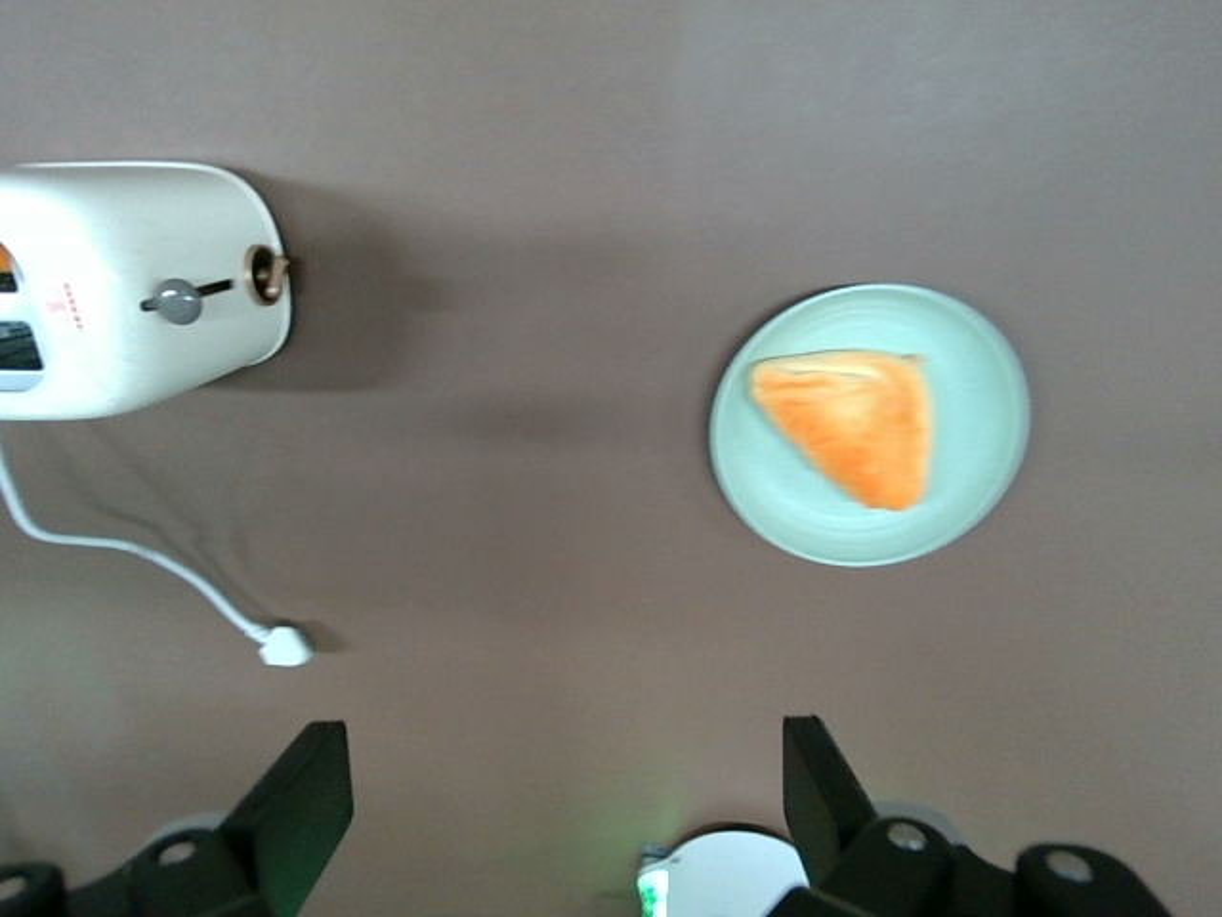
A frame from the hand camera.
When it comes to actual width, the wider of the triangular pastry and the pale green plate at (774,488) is the pale green plate.
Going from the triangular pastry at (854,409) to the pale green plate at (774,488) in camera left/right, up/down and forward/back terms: 3.9cm left, 5.2cm down and 6.0cm forward.
